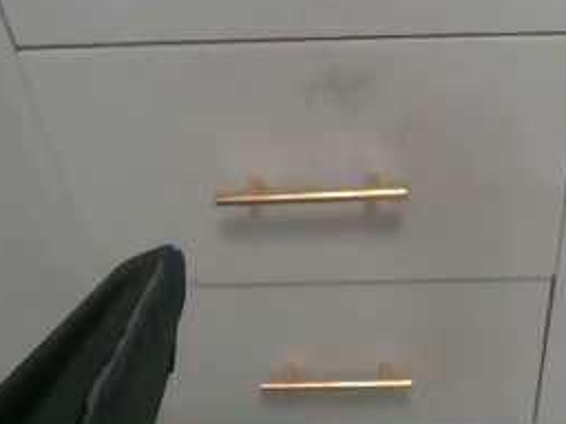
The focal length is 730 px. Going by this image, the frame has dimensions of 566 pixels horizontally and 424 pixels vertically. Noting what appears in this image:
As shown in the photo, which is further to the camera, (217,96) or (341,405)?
(341,405)

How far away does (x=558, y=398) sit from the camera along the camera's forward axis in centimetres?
71.8

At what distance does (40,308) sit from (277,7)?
1.285 feet

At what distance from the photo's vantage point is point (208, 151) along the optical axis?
0.584 meters

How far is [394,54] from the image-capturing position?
1.670ft

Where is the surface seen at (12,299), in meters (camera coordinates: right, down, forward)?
(-0.249, 0.084, 0.732)

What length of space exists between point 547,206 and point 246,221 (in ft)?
0.814

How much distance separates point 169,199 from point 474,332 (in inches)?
11.76

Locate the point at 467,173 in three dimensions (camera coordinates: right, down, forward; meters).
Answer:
(0.144, -0.030, 0.560)

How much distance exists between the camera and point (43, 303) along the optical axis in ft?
2.385

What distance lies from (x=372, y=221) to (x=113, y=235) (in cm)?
22.2

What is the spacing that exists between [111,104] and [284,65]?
13.5 cm

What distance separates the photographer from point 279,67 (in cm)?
52.9

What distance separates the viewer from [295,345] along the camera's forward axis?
0.712 m

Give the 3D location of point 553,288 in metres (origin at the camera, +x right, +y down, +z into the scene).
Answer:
(0.240, 0.067, 0.619)

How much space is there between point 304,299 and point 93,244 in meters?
0.187

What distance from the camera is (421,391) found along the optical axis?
73.8 centimetres

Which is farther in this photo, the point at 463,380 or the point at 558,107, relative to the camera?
the point at 463,380

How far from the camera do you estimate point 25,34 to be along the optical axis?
54.8 cm

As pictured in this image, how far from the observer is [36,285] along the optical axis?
0.713m
